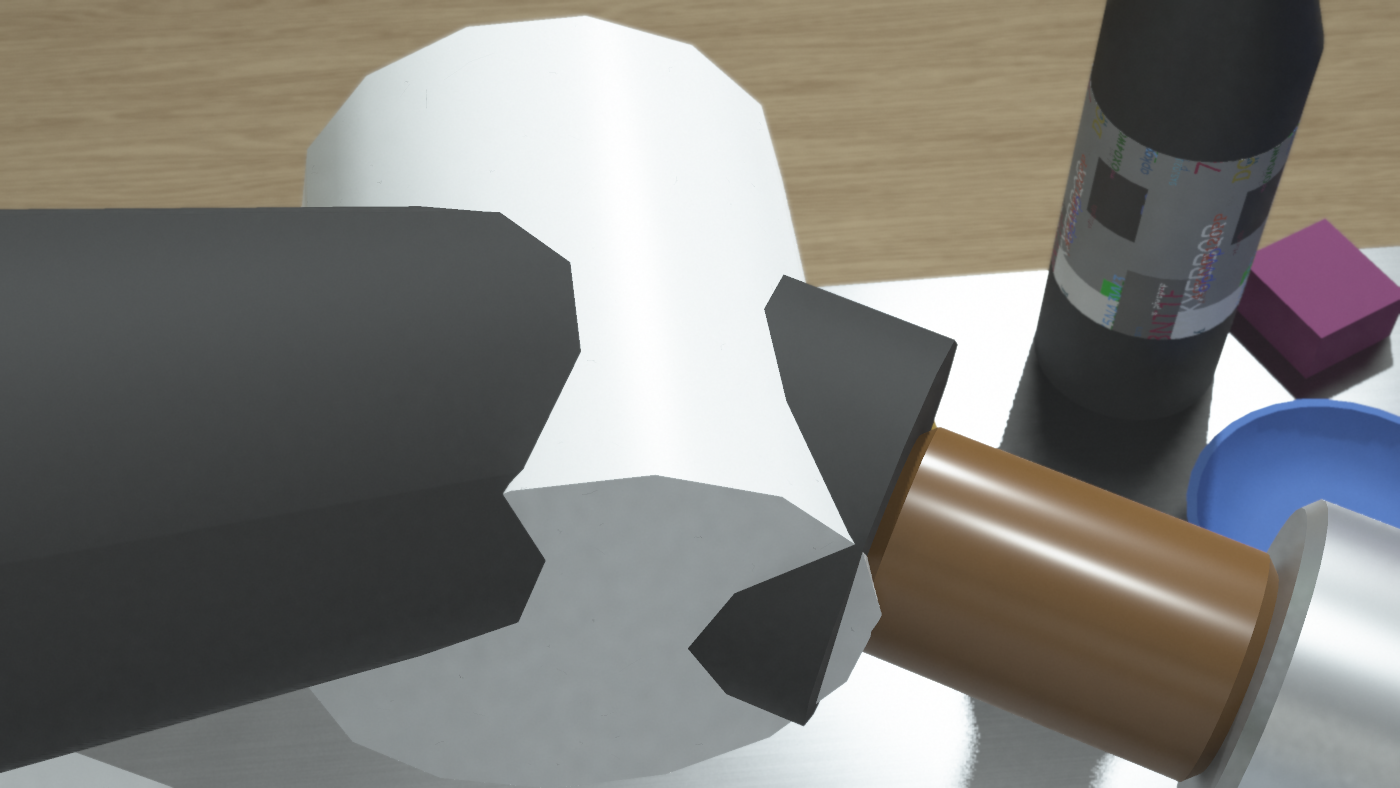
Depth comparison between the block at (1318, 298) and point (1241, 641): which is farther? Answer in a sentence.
The block at (1318, 298) is the more distant one.
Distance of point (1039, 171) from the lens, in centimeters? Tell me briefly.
Roughly 170.9 cm from the viewpoint.
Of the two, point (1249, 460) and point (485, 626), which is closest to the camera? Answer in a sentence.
Point (485, 626) sits closer.
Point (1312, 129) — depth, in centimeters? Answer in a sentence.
It's about 174.4 cm away.
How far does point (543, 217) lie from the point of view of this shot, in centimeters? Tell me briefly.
36.8 cm or so.
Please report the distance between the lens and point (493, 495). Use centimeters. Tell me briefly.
Close to 32.7 cm.
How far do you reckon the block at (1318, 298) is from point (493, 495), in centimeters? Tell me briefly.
Around 39.0 cm.
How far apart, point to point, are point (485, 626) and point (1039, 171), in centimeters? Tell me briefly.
Roughly 141.8 cm.
